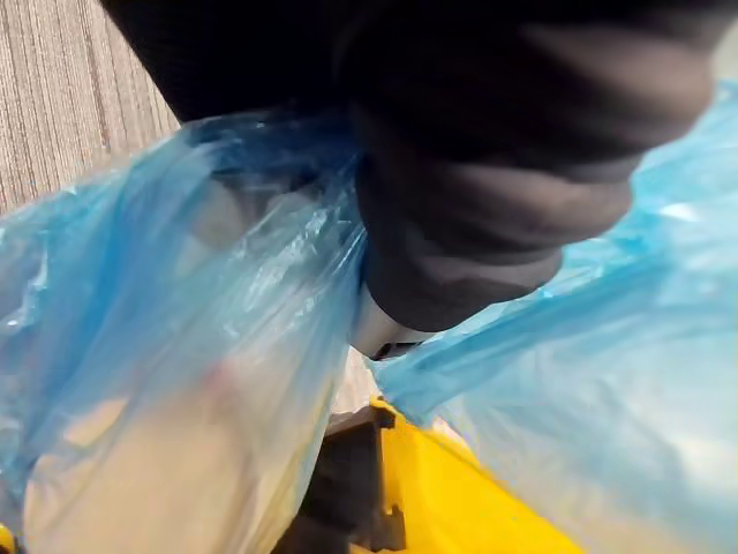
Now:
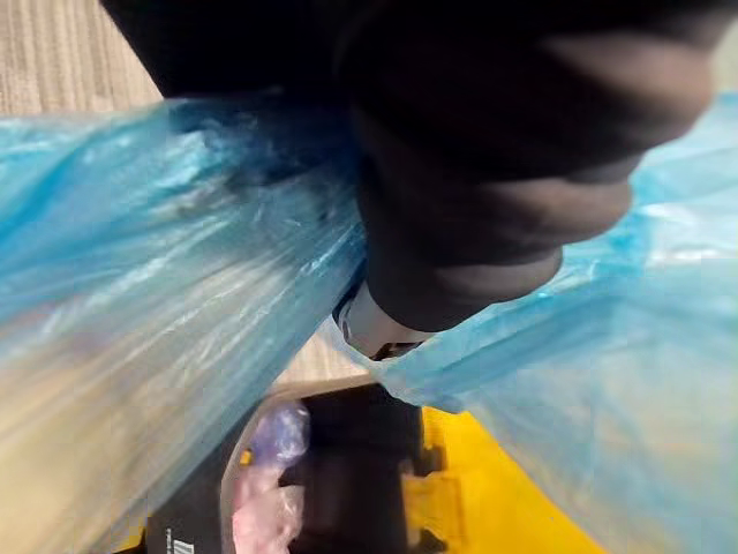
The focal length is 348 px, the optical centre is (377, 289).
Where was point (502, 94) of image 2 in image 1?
on the gripper
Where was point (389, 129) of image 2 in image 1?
on the gripper
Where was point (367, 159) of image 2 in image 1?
on the gripper
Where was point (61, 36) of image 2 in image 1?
out of view
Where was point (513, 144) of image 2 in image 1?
on the gripper
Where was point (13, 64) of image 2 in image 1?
out of view
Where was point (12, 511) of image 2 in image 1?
out of view
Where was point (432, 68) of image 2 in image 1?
on the gripper
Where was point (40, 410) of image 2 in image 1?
out of view
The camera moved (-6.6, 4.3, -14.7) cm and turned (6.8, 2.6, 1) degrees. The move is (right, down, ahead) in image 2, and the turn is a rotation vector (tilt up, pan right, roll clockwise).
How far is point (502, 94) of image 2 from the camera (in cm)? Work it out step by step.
Match in image 1: it moves with the camera, so can't triangulate
Depth by eye ~ 6.3 cm
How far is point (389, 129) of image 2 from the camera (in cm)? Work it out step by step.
Match in image 1: it moves with the camera, so can't triangulate
Depth by eye ~ 7.7 cm
